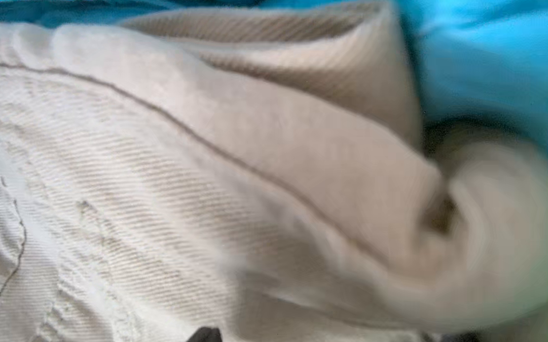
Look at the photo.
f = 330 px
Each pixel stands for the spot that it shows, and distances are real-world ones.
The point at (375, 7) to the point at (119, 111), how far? Approximately 7.3 centimetres.
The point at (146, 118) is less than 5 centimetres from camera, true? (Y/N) N
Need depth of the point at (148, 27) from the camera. I'd say 10.3 centimetres.
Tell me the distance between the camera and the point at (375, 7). Depth: 7.0 centimetres.
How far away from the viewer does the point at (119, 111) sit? I'd say 10.0 centimetres.
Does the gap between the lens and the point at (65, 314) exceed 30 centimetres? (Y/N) N
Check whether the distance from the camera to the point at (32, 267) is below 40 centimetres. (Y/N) Y
